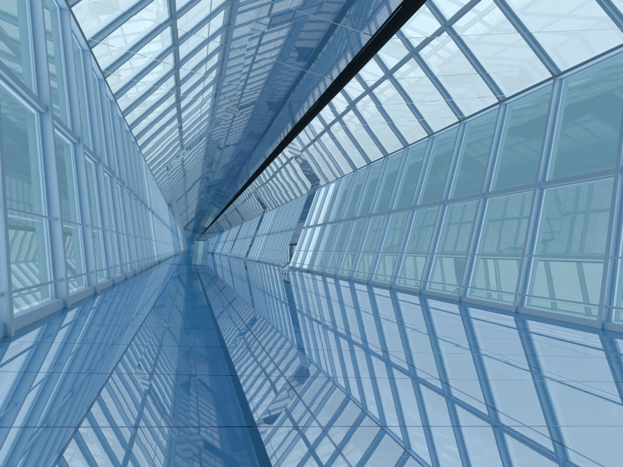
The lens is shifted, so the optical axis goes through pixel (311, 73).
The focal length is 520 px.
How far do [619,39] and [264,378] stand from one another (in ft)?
26.4

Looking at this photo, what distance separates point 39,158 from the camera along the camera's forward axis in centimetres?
4989

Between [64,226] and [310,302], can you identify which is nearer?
[310,302]

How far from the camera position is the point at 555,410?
277 cm

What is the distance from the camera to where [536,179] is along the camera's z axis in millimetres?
9792

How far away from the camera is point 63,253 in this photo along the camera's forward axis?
19.3 feet

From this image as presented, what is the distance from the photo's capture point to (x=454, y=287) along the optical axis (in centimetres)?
3281

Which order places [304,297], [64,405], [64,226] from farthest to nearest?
[64,226]
[304,297]
[64,405]

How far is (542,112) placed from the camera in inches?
1758

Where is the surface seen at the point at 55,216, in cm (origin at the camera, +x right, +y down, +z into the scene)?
(-299, 167, 600)

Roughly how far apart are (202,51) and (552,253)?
38449mm

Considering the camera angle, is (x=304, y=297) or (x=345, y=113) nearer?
(x=304, y=297)

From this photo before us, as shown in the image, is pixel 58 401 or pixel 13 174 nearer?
pixel 58 401

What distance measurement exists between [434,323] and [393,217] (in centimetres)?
2840

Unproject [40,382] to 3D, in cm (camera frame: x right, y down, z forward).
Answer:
(-141, 161, 268)

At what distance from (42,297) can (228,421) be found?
58.7 feet

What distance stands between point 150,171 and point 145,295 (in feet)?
55.7

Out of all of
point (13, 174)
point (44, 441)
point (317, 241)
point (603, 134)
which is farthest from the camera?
point (603, 134)

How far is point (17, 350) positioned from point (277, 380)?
1.79m

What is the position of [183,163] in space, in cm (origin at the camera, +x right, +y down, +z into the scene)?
(-550, 390, 2210)

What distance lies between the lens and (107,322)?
4857 mm

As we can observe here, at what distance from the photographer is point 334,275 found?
19.9 meters

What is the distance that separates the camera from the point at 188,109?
522 inches
